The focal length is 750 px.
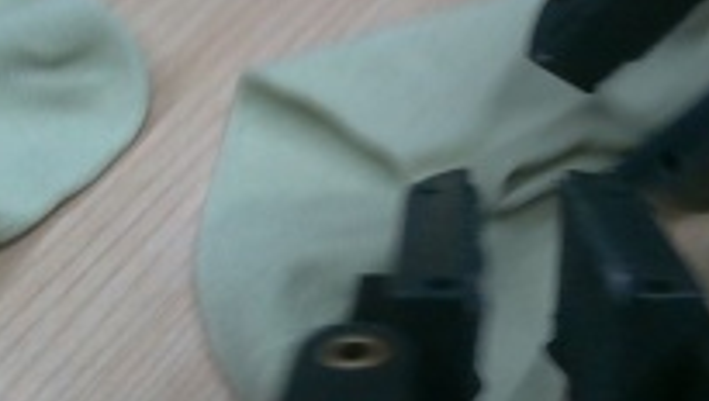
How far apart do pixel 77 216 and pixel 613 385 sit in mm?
120

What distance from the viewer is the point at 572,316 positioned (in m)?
0.089

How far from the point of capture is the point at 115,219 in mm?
159

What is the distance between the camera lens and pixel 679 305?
0.231 feet

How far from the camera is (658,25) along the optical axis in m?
0.138

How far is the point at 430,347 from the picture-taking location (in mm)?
77

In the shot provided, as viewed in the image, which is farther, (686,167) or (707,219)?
(707,219)

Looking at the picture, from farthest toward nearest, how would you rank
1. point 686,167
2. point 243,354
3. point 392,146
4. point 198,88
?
point 198,88
point 392,146
point 243,354
point 686,167

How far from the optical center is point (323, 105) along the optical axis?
0.165 meters

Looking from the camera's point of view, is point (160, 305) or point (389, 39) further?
point (389, 39)

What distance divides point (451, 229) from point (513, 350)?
4.3 centimetres

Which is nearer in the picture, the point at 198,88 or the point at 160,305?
the point at 160,305

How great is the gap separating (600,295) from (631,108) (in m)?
0.097

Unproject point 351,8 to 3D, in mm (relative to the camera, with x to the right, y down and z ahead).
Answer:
(0, -49, 194)

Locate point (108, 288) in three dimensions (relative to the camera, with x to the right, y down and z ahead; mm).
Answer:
(-46, 17, 150)

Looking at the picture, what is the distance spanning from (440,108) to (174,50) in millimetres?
68

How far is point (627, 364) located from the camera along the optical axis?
7.3 centimetres

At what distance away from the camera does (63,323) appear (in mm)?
146

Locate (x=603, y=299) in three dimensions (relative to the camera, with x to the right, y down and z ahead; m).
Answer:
(0.026, 0.010, 0.077)

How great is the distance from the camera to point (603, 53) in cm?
14.1

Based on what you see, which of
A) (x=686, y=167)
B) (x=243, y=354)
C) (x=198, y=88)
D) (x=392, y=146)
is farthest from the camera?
(x=198, y=88)

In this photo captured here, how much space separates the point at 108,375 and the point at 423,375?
80 mm
